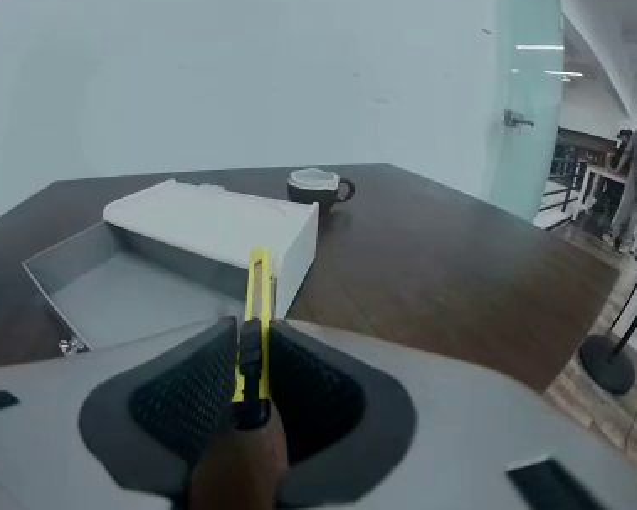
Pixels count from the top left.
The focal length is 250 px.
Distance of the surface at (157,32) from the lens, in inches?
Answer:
17.5 inches
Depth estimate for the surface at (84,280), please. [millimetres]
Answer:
244 millimetres
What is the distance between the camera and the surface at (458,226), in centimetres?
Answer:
53.8 centimetres
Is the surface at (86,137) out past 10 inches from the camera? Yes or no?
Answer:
yes
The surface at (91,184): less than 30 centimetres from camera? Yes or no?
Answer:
no
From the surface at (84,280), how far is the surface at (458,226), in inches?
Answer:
26.2 inches
